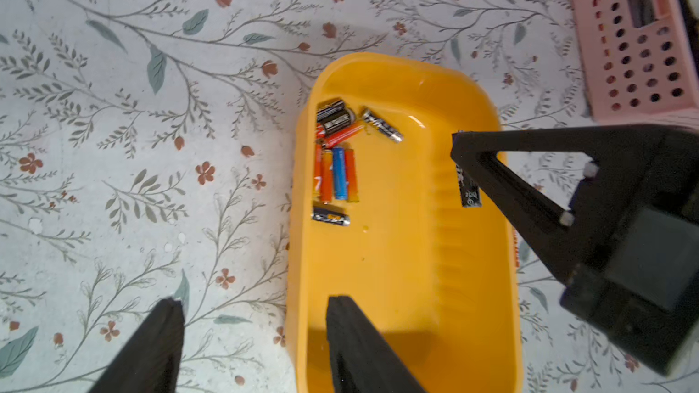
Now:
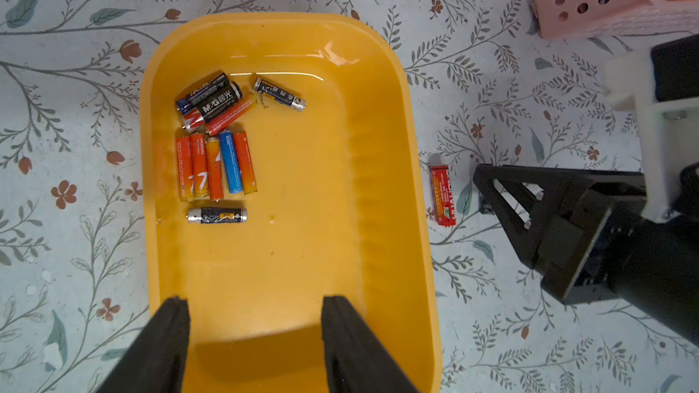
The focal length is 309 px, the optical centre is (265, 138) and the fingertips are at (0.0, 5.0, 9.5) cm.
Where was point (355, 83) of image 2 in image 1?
[444, 129]
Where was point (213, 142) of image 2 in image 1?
[328, 153]
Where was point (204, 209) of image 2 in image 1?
[315, 207]
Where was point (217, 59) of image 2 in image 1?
[343, 88]
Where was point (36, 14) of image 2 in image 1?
[204, 27]
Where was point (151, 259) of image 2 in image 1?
[295, 245]
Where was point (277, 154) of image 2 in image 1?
[376, 174]
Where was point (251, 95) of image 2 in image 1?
[360, 122]
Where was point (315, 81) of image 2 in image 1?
[411, 121]
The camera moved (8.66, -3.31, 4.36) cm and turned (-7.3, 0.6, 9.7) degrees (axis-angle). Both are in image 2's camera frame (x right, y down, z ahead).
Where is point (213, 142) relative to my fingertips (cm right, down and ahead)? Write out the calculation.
Match in image 1: (328, 153)
Lens distortion: small
With the camera's turn undone = (328, 153) rotated by (7.3, -0.6, -9.7) degrees = (323, 103)
Parallax in x = 323 - 213 = 110 px
Pixels from centre = 323 - 265 = 58 px
Depth = (focal length * move right - pixels from centre * move ahead) / parallax = (309 * 8.66 - 58 * 4.36) / 110 = (2675.94 - 252.88) / 110 = 2423.06 / 110 = 22.0 cm
Right of the camera = (x - centre x) * depth / focal length = (213 - 265) * 22.0 / 309 = -3.7 cm
Down from the camera = (y - centre y) * depth / focal length = (142 - 138) * 22.0 / 309 = 0.3 cm
Offset = (right, down, depth) - fingertips = (-3.7, 0.3, 22.0) - (0.0, 5.0, 9.5) = (-3.7, -4.7, 12.5) cm
Between the fingers? no
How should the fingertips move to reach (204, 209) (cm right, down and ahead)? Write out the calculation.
Match in image 1: (315, 207)
Lens distortion: small
With the camera's turn undone = (315, 207) rotated by (7.3, -0.6, -9.7) degrees = (318, 158)
Parallax in x = 318 - 204 = 114 px
Pixels from centre = 318 - 265 = 53 px
Depth = (focal length * move right - pixels from centre * move ahead) / parallax = (309 * 8.66 - 53 * 4.36) / 114 = (2675.94 - 231.08) / 114 = 2444.86 / 114 = 21.4 cm
Right of the camera ≈ -4.2 cm
Down from the camera ≈ 4.6 cm
Offset = (right, down, depth) - fingertips = (-4.2, 4.6, 21.4) - (0.0, 5.0, 9.5) = (-4.2, -0.4, 11.9) cm
Between the fingers? no
